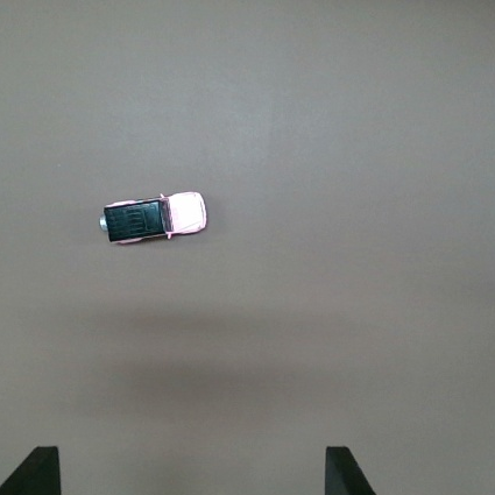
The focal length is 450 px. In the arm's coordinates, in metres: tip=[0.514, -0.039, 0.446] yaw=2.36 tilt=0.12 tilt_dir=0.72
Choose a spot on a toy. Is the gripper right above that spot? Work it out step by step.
Toy: at (178, 214)
Going straight down, the gripper lands at: (217, 262)
Gap right in the image ~ -0.046 m
Gap up in the image ~ 0.067 m
Image right, in the arm's axes = (cos(yaw), sin(yaw)) = (cos(2.36), sin(2.36)) = (-0.710, 0.704)
Image up, in the arm's axes = (-sin(yaw), cos(yaw)) = (-0.704, -0.710)
Move = gap right * image right + gap up * image up = -0.046 * (-0.710, 0.704) + 0.067 * (-0.704, -0.710) = (-0.015, -0.080) m
Target = tip + move = (0.514, -0.039) + (-0.015, -0.080) = (0.499, -0.119) m
Distance to move = sqrt((-0.015)**2 + (-0.080)**2) = 0.081 m
Lined up (within 0.02 m)? 0.081 >= 0.02, so no
